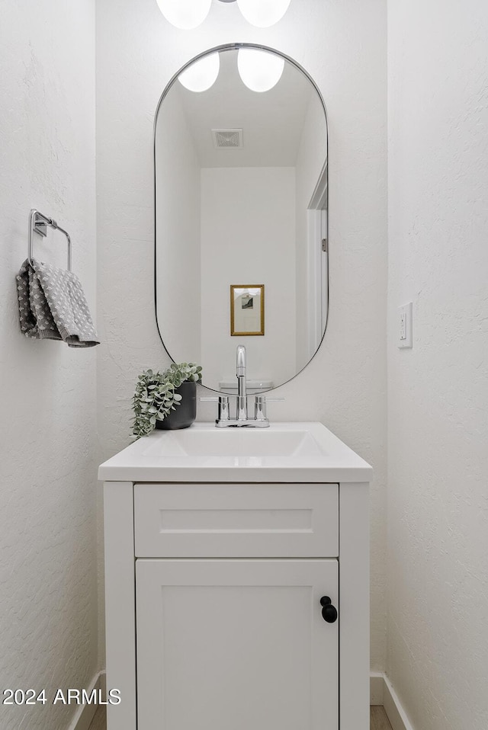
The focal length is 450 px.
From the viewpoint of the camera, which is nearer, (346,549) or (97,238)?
(346,549)

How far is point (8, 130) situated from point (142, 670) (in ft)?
3.61

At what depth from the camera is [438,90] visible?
104 centimetres

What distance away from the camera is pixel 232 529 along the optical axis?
88cm

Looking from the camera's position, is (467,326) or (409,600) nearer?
(467,326)

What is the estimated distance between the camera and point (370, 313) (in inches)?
57.1

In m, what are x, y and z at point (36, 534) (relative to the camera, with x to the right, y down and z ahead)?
(-0.48, 0.39, 1.05)

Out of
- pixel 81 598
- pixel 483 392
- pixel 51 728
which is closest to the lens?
pixel 483 392

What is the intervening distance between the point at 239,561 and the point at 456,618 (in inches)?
19.3

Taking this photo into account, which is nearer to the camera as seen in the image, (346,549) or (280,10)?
(346,549)

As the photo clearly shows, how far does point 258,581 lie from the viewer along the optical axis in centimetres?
87

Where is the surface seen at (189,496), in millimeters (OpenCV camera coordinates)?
(-106, 255, 882)

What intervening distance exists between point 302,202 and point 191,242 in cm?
37

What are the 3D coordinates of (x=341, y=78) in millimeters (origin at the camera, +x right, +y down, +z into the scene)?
(310, -905, 1438)

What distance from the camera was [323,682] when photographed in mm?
866

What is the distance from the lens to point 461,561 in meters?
0.94

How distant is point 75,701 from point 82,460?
2.13 ft

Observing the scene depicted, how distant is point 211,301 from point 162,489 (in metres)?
0.72

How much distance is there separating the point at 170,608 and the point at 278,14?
159 centimetres

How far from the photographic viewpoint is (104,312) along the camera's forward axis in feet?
4.76

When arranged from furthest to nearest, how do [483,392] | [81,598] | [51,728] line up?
[81,598] → [51,728] → [483,392]

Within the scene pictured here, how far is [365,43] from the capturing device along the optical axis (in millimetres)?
1439

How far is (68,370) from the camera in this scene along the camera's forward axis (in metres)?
1.23
